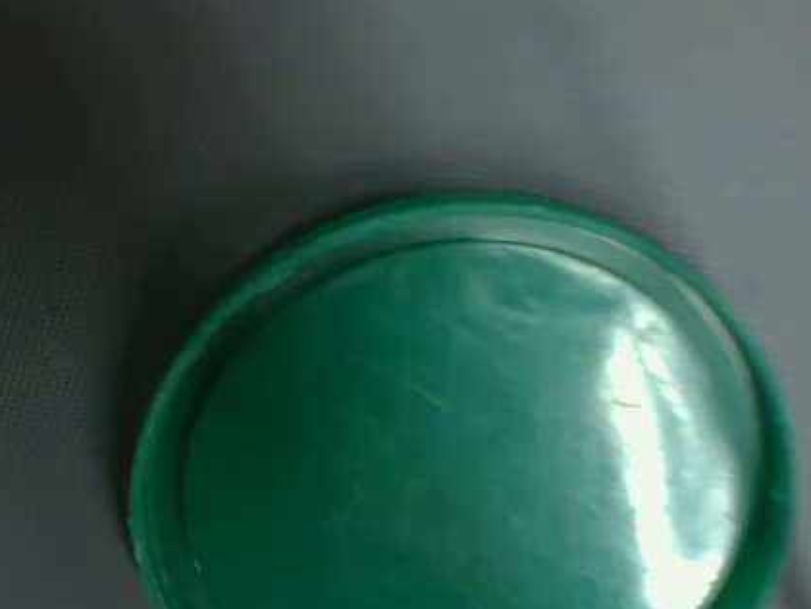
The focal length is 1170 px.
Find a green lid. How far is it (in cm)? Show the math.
Position in the image: (451, 484)
Endpoints: (130, 481), (790, 481)
Size in pixels = 790 − 130 = 660 px
Physical size ≈ 8.9 cm
Depth = focal length × physical size / size in pixels = 1170 × 8.9 / 660 = 15.8 cm
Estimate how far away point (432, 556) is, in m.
0.162
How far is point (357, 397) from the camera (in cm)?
15.2
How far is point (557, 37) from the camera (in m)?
0.139
